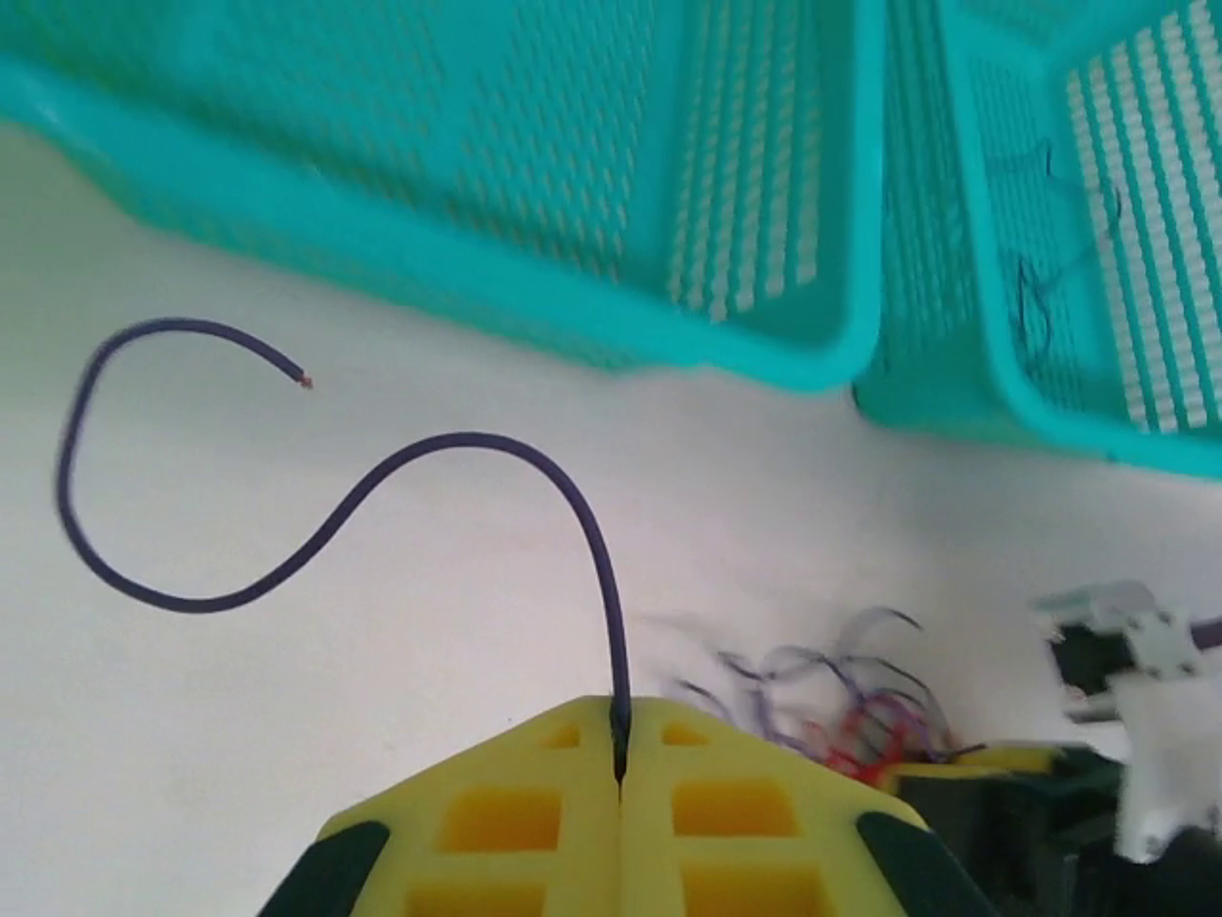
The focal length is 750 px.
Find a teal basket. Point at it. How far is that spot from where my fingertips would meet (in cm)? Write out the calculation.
Where the fingertips would meet: at (624, 737), depth ≈ 9.4 cm
Teal basket: at (608, 182), depth ≈ 33.0 cm
Ahead = object depth - fingertip depth = 33.0 - 9.4 = 23.6 cm
Right of the fingertips ≈ -0.3 cm
Down from the fingertips ≈ -15.6 cm
Straight-line distance = √(ahead² + right² + down²) = √(23.6² + (-0.3)² + (-15.6)²) = 28.3 cm
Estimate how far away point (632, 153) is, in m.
0.34
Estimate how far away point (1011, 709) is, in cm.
35.9
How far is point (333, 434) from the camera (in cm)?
25.9
